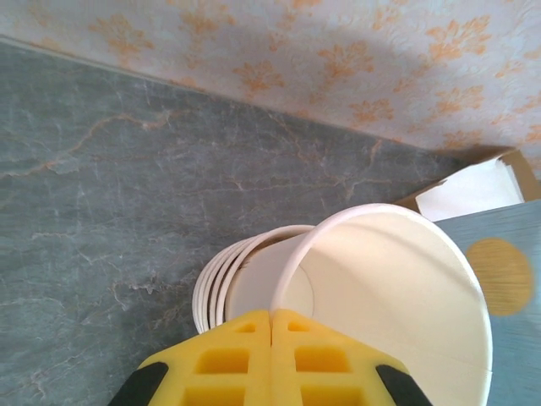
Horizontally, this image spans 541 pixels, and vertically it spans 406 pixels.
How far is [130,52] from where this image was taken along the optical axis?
0.34 m

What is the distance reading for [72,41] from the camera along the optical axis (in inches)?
13.07

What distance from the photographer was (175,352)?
0.07 m

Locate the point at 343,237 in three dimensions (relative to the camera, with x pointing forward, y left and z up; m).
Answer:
(0.145, -0.034, -0.015)

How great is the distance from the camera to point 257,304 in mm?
101

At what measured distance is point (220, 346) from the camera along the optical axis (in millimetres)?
71

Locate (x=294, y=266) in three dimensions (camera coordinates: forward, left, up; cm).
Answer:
(9.3, -0.8, -1.7)

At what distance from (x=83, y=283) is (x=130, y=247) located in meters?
0.05

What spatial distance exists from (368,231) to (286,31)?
23.2cm

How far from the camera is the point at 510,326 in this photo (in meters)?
0.12

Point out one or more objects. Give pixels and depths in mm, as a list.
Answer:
- lidless cup (397, 280): 143 mm

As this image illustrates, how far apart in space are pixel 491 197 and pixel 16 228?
54.0 centimetres

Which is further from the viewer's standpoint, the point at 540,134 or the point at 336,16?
the point at 540,134

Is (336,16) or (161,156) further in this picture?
(161,156)

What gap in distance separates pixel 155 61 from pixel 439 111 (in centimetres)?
32.4

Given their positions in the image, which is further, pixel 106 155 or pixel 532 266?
pixel 106 155

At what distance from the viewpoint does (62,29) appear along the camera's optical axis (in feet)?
1.04

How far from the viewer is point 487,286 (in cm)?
13.3
